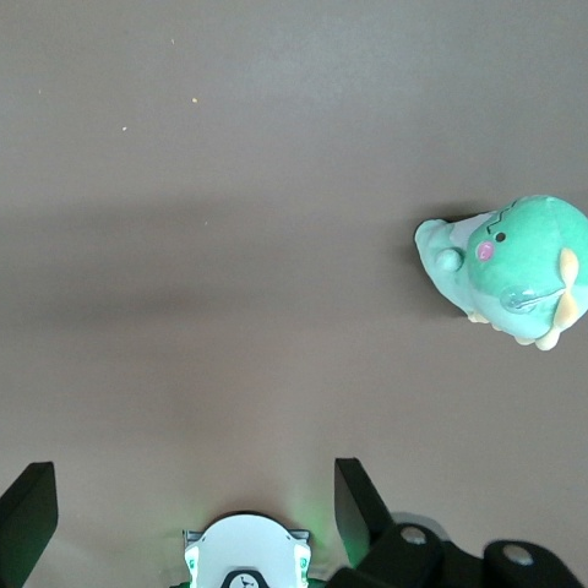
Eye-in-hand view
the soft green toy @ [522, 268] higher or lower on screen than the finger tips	higher
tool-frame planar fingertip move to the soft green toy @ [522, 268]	right by 25.6cm / up by 5.6cm
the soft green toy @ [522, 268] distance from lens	38.7cm
